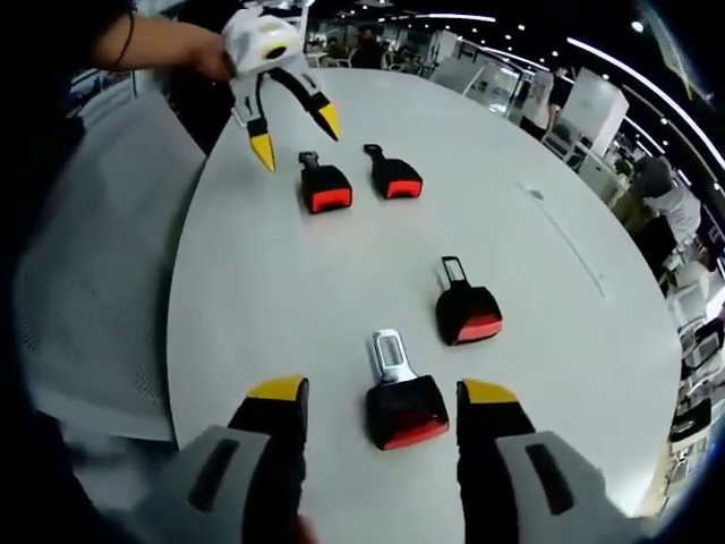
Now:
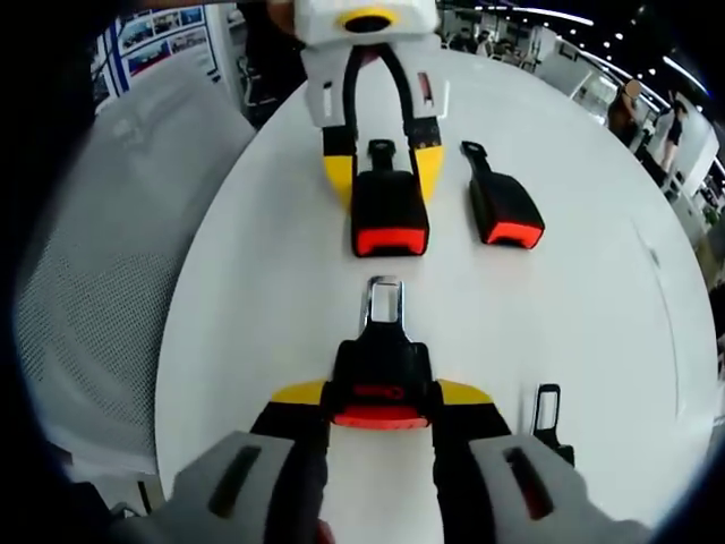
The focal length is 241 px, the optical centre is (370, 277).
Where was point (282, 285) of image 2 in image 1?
[265, 241]
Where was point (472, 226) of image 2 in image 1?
[377, 193]
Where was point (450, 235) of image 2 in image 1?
[364, 200]
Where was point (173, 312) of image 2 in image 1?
[177, 282]
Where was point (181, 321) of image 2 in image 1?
[187, 285]
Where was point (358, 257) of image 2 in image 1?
[312, 214]
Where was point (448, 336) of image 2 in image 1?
[375, 246]
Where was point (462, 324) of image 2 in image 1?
[382, 240]
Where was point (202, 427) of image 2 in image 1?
[220, 354]
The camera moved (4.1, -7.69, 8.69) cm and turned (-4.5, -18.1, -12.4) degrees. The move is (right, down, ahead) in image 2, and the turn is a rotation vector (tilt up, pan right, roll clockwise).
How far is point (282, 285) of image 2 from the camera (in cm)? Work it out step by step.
Same point in image 1: (265, 241)
Lens distortion: too large to triangulate
Estimated depth ≈ 16.1 cm
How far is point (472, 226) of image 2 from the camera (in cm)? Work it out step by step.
Same point in image 1: (377, 193)
Lens distortion: too large to triangulate
Estimated depth ≈ 18.1 cm
